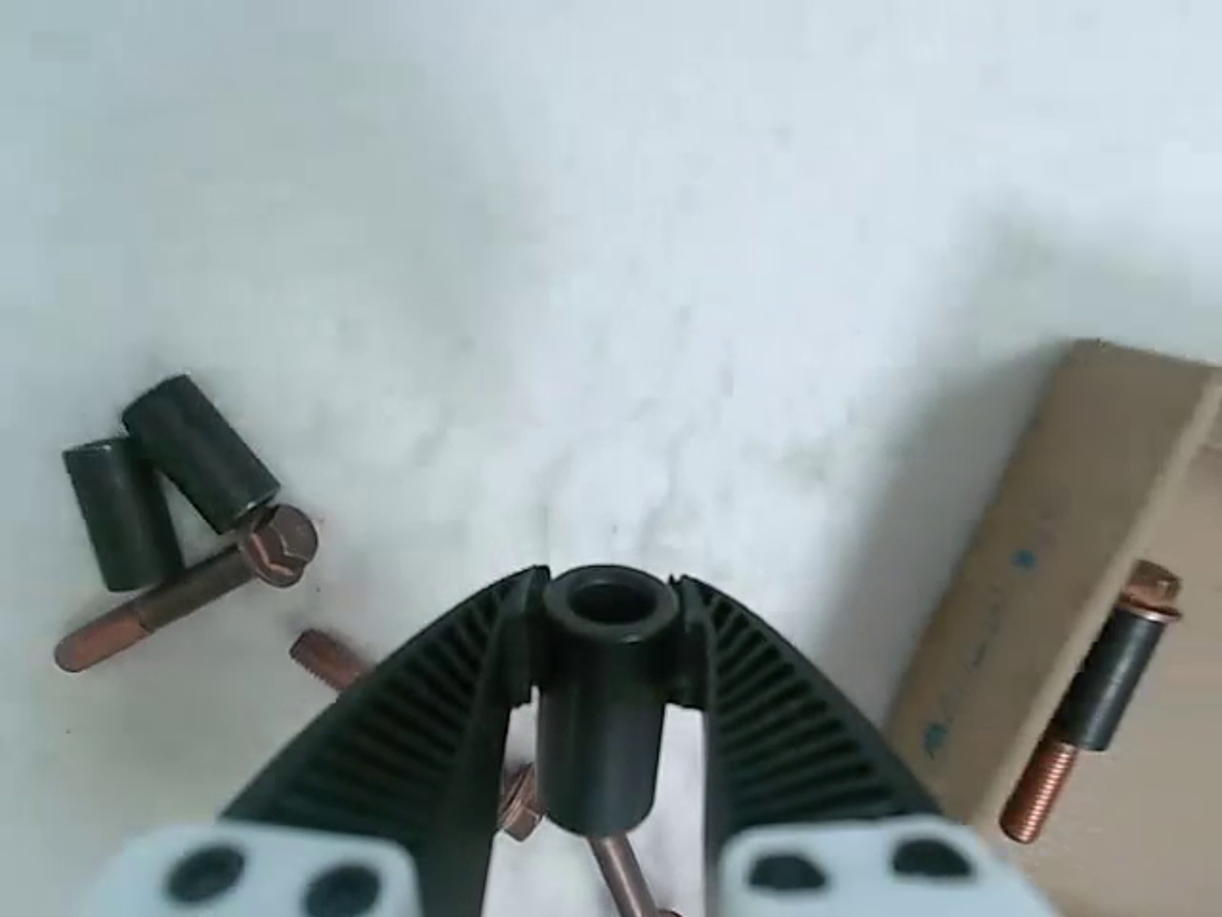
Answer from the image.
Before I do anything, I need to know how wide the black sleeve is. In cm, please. 1.8
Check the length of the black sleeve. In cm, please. 4.1
